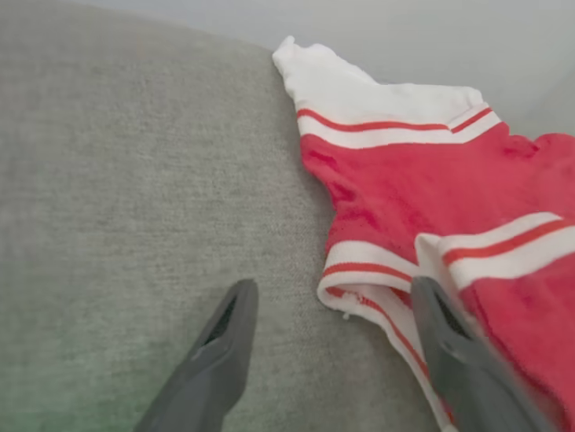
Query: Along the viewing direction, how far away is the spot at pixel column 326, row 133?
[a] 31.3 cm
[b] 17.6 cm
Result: [b] 17.6 cm
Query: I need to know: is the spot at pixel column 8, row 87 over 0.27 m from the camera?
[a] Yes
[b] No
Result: [b] No
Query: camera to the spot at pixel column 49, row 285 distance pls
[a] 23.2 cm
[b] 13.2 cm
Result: [b] 13.2 cm
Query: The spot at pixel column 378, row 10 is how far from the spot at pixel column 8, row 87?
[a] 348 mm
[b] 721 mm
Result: [a] 348 mm
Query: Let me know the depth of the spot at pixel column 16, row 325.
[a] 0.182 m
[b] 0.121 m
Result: [b] 0.121 m
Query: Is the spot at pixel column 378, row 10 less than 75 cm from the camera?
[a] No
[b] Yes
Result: [b] Yes
